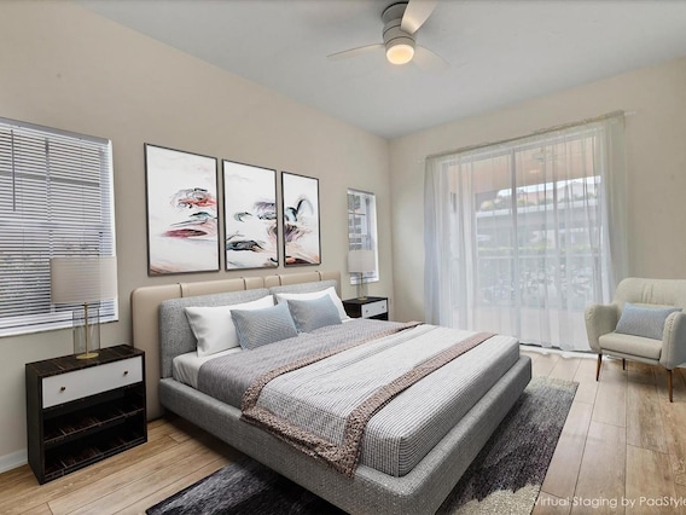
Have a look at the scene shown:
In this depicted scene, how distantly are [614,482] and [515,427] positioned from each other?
2.15 feet

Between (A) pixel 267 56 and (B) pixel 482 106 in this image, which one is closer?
(A) pixel 267 56

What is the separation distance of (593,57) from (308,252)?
11.2 ft

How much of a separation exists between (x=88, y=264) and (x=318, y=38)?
94.1 inches

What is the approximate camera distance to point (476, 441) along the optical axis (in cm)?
196

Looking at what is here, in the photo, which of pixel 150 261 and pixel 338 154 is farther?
pixel 338 154

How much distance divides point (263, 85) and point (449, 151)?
8.49 feet

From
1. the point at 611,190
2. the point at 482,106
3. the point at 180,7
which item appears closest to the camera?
the point at 180,7

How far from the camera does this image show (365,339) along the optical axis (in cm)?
293

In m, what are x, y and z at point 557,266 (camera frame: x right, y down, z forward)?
(2.47, 0.10, 4.13)

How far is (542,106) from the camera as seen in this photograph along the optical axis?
166 inches

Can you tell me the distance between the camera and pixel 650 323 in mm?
3186

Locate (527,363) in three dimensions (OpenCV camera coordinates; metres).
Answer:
(1.49, 0.86, 2.91)

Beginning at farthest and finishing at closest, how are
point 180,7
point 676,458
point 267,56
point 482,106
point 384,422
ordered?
point 482,106 → point 267,56 → point 180,7 → point 676,458 → point 384,422

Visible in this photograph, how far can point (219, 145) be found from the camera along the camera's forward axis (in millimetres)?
3364

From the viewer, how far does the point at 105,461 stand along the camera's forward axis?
2268 millimetres

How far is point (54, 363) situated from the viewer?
2278 millimetres

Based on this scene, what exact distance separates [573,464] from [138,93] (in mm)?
3929

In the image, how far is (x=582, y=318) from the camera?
3.99m

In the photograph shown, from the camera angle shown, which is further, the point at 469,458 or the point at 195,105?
the point at 195,105

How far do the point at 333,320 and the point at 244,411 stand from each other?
155 cm

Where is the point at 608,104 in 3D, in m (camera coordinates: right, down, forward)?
(2.82, -1.63, 3.82)

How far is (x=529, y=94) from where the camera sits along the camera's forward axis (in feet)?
13.6
